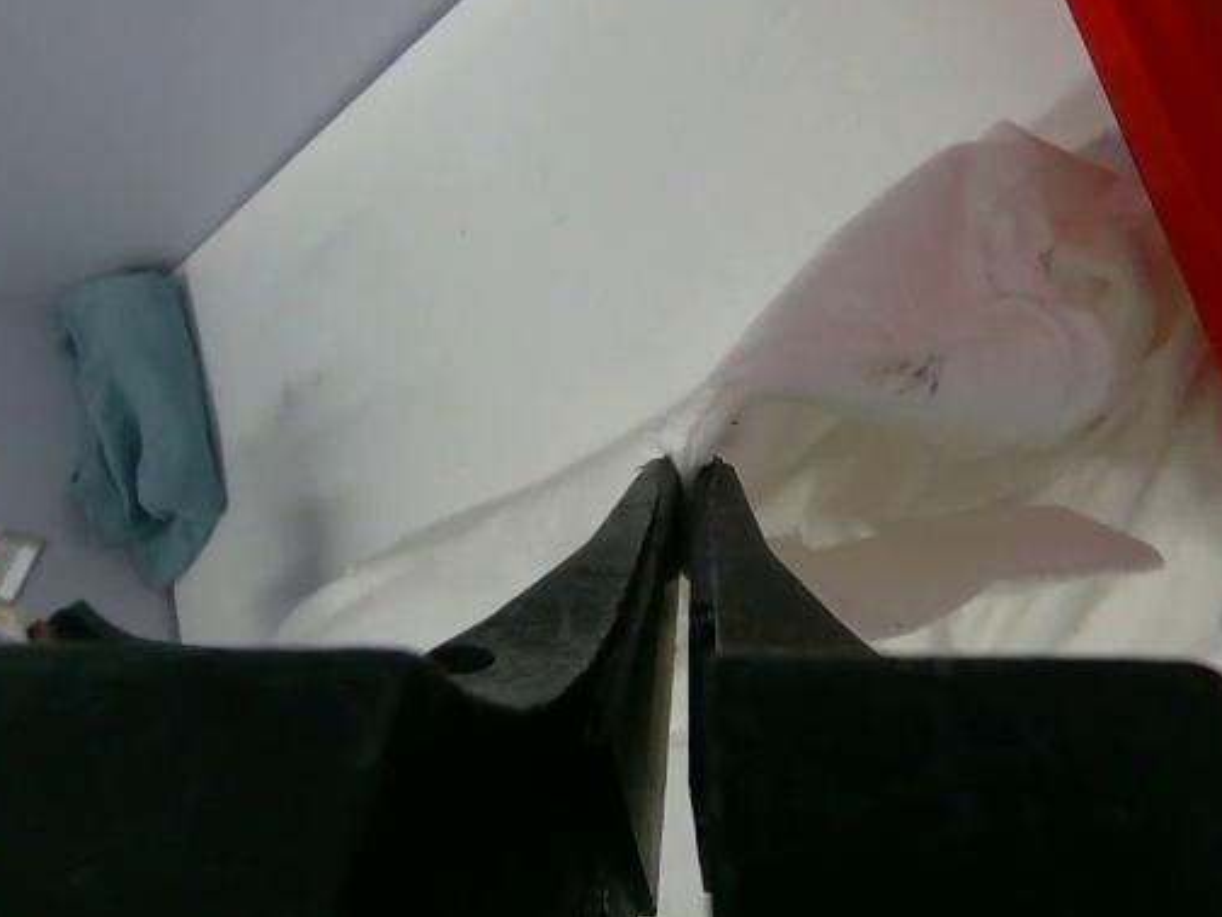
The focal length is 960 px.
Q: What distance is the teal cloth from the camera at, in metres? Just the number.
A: 0.799
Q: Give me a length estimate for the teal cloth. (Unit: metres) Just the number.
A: 0.278
